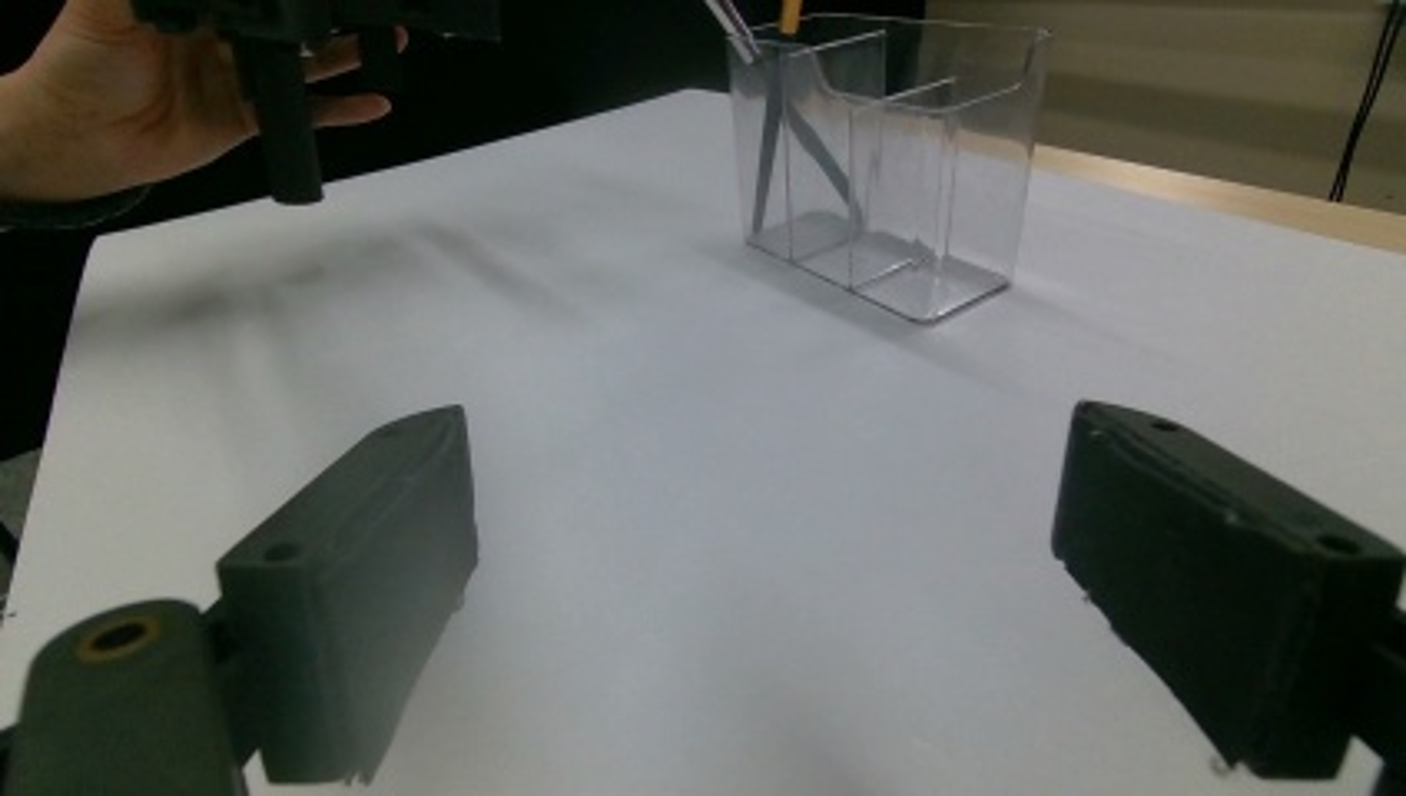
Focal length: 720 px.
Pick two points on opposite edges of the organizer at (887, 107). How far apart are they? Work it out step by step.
Physical span ≈ 13.1 cm
Edge pixels: (736, 156), (1027, 178)
Span in the image = √((1027 - 736)² + (178 - 156)²) = 292 px
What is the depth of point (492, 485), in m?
0.24
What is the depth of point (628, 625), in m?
0.19
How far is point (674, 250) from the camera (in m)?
0.38
